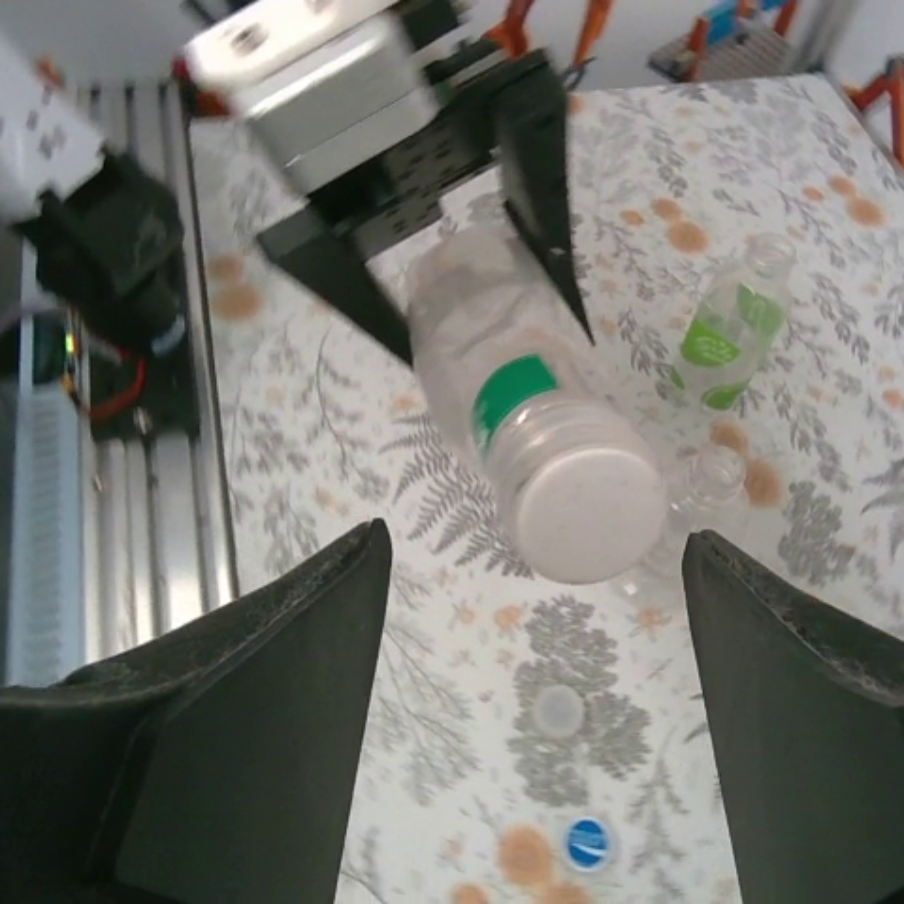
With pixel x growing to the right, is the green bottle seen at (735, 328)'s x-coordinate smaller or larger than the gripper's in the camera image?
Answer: Larger.
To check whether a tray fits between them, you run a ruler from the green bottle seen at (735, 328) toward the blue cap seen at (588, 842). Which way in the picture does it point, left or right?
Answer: Left.
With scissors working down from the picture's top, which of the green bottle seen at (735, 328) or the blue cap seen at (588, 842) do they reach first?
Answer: The green bottle.
